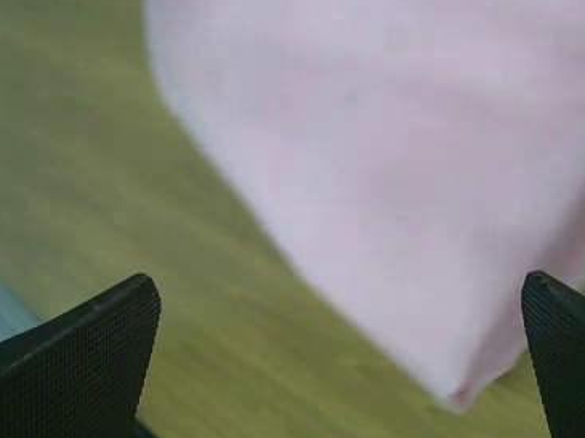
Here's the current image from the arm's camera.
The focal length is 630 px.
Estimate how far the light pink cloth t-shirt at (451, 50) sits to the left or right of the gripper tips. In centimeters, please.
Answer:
Right: 4.1 cm.
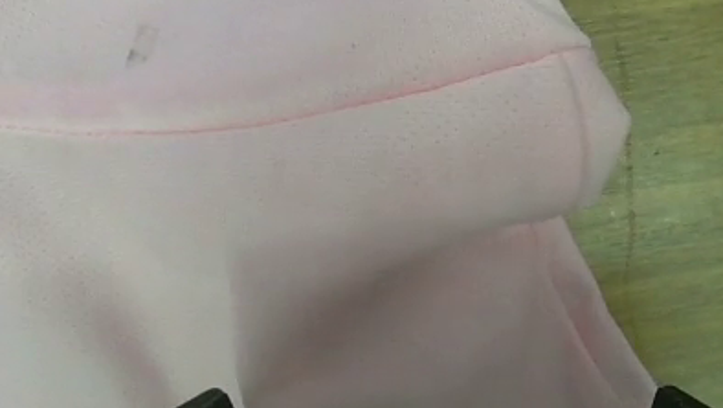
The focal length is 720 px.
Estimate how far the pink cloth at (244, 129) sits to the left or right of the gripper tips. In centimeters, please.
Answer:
Left: 4.1 cm.
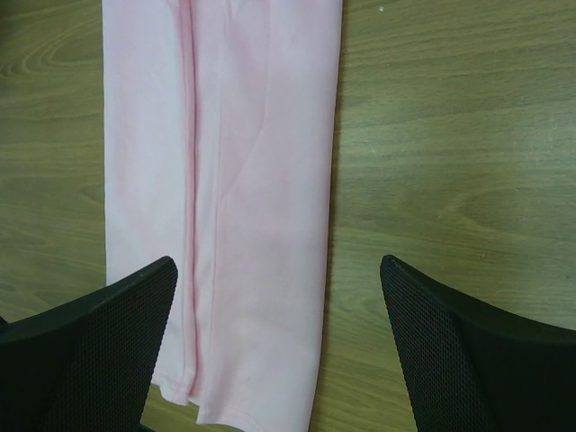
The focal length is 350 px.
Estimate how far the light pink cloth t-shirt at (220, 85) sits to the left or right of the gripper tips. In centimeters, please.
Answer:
Left: 4.7 cm.
